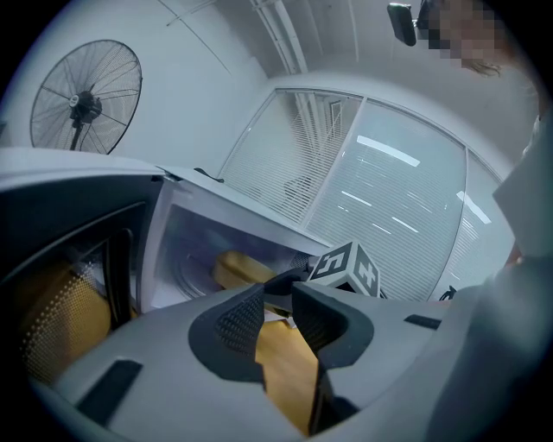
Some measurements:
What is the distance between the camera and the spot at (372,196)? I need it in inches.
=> 30.1 inches.
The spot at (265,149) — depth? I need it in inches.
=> Its depth is about 46.2 inches.
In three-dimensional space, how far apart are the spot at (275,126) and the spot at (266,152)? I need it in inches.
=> Close to 13.1 inches.
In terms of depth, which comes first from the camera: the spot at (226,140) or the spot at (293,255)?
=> That's the spot at (293,255).
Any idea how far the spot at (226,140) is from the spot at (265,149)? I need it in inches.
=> Estimated: 19.4 inches.
